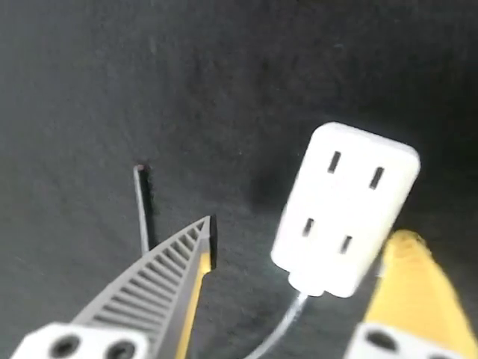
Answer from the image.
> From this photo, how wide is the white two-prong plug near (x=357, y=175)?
I'd estimate 1.4 inches.
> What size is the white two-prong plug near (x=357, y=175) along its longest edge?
Probably 2.5 inches.
